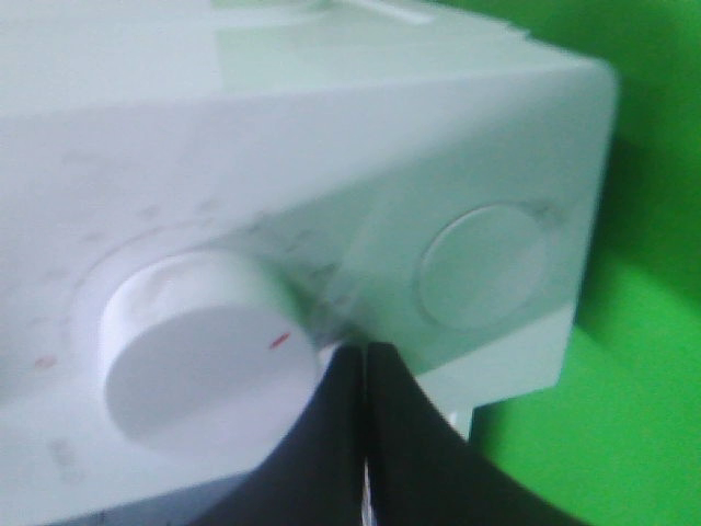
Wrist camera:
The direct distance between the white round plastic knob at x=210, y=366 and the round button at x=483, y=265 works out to 61 mm.
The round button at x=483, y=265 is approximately 31 mm in width.
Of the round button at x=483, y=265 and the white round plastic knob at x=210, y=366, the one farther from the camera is the round button.
